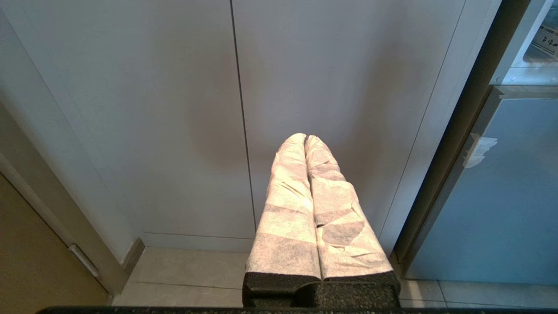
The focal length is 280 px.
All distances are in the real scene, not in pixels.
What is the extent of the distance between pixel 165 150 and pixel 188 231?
1.403 feet

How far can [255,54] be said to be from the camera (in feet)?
2.101

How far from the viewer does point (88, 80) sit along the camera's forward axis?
0.703m

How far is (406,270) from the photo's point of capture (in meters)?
1.060

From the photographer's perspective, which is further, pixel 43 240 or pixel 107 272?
pixel 107 272

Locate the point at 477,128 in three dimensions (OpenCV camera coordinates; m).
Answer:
(0.472, -0.067, 0.665)

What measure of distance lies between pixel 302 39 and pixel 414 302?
3.254ft

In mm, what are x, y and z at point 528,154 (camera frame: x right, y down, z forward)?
(592, -8, 664)

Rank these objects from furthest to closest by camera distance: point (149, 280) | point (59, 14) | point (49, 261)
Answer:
point (149, 280)
point (49, 261)
point (59, 14)

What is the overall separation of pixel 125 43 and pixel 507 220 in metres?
1.123

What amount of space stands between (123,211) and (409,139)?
1.011 metres

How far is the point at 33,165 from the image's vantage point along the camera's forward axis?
0.692m

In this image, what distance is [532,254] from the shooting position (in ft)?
3.093

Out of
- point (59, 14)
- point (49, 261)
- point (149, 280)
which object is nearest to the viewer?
point (59, 14)

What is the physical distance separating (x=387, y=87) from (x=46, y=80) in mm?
830

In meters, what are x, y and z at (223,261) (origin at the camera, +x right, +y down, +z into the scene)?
(-0.219, 0.426, 1.179)

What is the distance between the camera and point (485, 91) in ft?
2.097

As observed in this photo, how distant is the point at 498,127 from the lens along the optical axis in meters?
0.624

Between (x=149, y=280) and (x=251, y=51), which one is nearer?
(x=251, y=51)

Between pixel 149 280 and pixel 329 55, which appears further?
pixel 149 280

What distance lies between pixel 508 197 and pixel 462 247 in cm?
25.8

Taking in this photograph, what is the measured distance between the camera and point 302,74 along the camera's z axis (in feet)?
2.183

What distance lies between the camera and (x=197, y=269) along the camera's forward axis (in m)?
1.156
